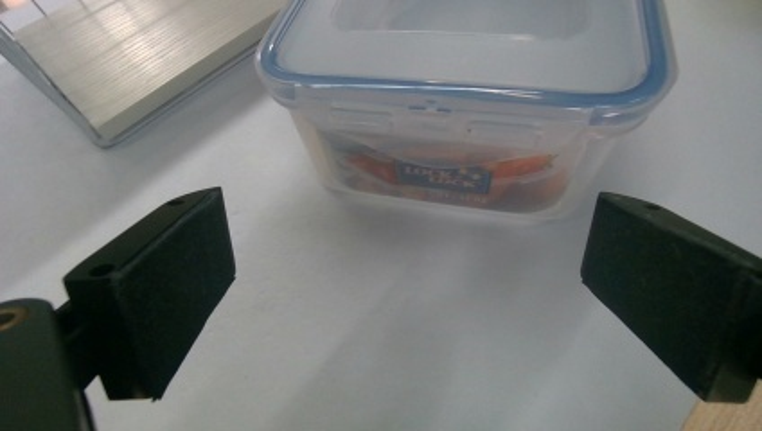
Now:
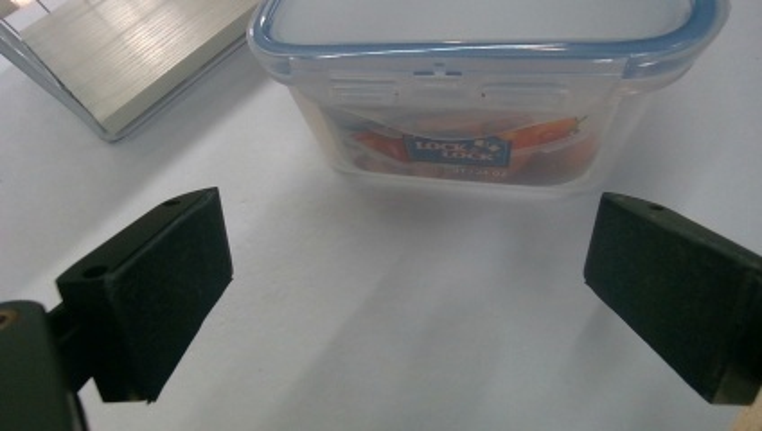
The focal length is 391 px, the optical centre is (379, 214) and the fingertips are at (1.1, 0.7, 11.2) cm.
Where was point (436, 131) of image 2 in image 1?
[424, 159]
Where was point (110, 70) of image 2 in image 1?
[107, 78]
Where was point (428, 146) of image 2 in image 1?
[416, 171]
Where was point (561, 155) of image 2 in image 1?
[536, 186]
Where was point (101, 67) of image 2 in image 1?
[98, 73]
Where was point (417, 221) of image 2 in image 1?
[403, 240]
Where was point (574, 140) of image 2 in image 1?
[547, 174]
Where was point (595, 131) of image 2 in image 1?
[566, 168]
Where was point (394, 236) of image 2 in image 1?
[381, 252]
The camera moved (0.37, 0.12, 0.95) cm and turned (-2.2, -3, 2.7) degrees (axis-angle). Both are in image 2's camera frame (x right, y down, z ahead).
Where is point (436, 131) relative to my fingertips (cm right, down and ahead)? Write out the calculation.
Same point in image 1: (424, 159)
Lens distortion: small
With the camera's turn undone = (424, 159) rotated by (2.2, 3, -2.7) degrees = (442, 141)
Disparity in y = 141 − 131 = 10 px
Pixels from centre = 141 − 214 = -73 px
Depth = (focal length × move down − pixels from centre × move ahead) / disparity = (391 × 0.12 − (-73) × 0.95) / 10 = (46.92 − (-69.35)) / 10 = 116.27 / 10 = 11.6 cm
Right of the camera = (x − centre x) × depth / focal length = (436 − 379) × 11.6 / 391 = 1.7 cm
Down from the camera = (y − centre y) × depth / focal length = (131 − 214) × 11.6 / 391 = -2.5 cm
Offset = (right, down, depth) − fingertips = (1.7, -2.5, 11.6) − (1.1, 0.7, 11.2) = (0.6, -3.2, 0.4) cm
Between the fingers? no
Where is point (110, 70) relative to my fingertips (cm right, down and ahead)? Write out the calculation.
Same point in image 1: (107, 78)
Lens distortion: small
With the camera's turn undone = (107, 78) rotated by (2.2, 3, -2.7) degrees = (127, 78)
Disparity in x = 127 − 110 = 17 px
Pixels from centre = 127 − 379 = -252 px
Depth = (focal length × move right − pixels from centre × move ahead) / disparity = (391 × 0.37 − (-252) × 0.95) / 17 = (144.67 − (-239.4)) / 17 = 384.07 / 17 = 22.6 cm
Right of the camera ≈ -15.7 cm
Down from the camera ≈ -8.4 cm
Offset = (right, down, depth) − fingertips = (-15.7, -8.4, 22.6) − (1.1, 0.7, 11.2) = (-16.8, -9.1, 11.4) cm
Between the fingers? no
